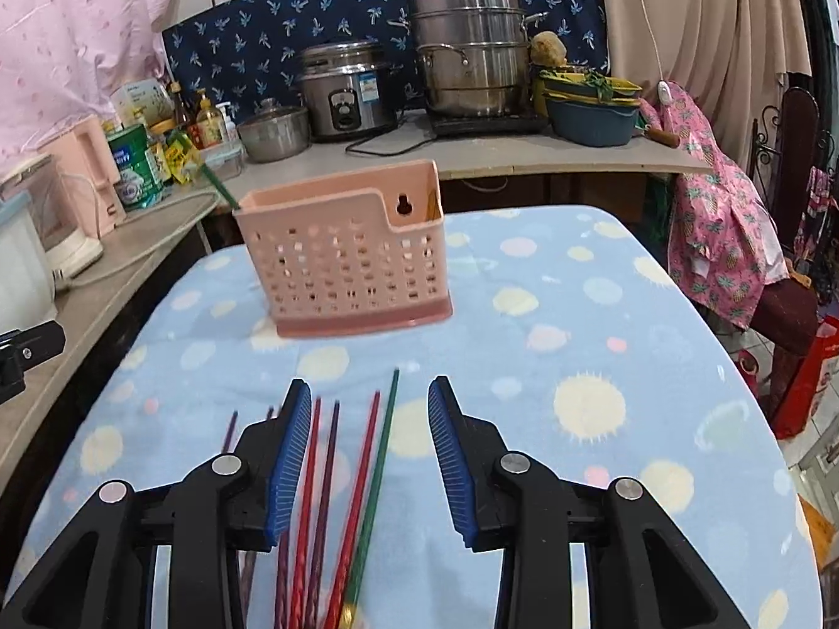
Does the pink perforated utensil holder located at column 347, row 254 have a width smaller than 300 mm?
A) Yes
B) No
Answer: A
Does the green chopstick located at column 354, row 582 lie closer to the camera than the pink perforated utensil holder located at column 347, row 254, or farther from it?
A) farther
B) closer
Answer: B
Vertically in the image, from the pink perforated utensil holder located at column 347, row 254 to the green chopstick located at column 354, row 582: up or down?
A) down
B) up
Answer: A
